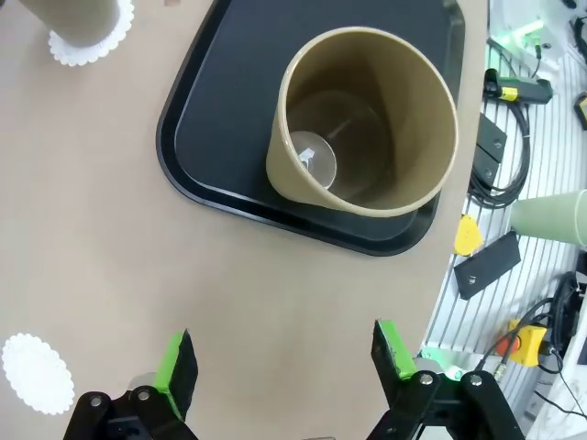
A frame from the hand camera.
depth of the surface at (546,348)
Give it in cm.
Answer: Looks like 43.7 cm.
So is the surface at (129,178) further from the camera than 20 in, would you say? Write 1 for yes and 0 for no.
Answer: 0
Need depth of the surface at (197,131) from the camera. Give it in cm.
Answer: Somewhere near 27.1 cm.
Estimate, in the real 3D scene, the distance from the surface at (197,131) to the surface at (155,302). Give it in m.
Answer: Roughly 0.152 m in a straight line.
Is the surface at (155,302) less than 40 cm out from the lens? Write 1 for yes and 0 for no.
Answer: 1
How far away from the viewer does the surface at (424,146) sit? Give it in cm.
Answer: 18.3 cm from the camera.
